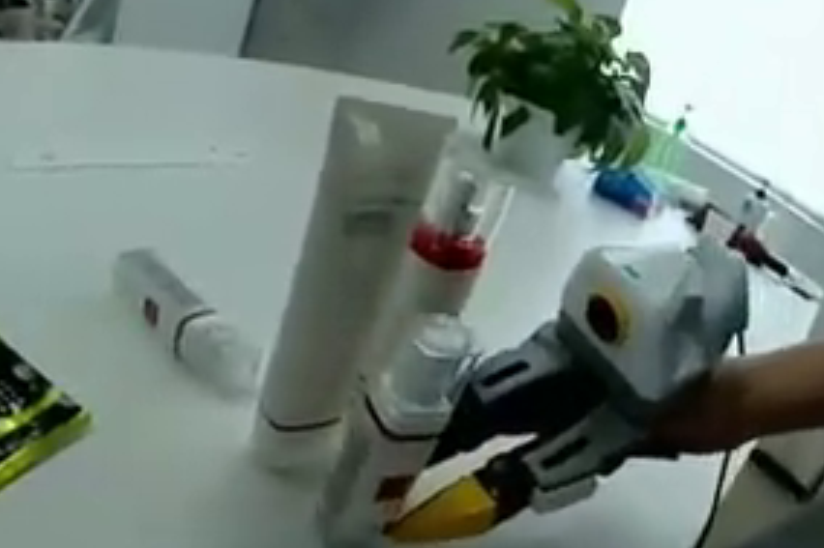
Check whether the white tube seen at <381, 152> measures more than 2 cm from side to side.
Yes
